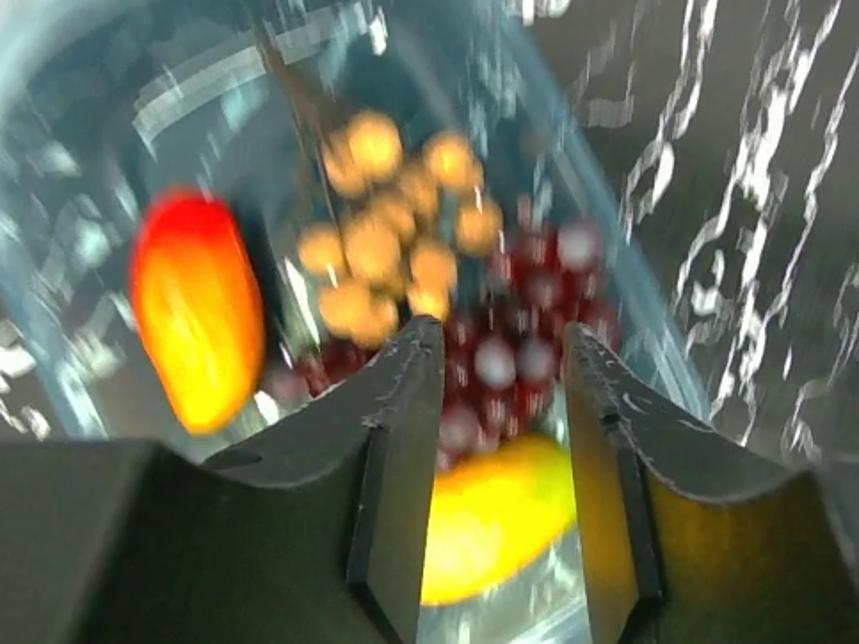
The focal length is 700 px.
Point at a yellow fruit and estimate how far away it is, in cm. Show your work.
Location: (502, 507)
Edges: (462, 464), (515, 571)
Size in the image = sqrt((515 - 462)^2 + (571 - 464)^2) = 119 px
True size ≈ 5.5 cm
Distance = focal length * true size / size in the image = 700 * 5.5 / 119 = 32.4 cm
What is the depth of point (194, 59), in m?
0.368
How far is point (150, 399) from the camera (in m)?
0.366
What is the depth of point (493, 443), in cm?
33.2
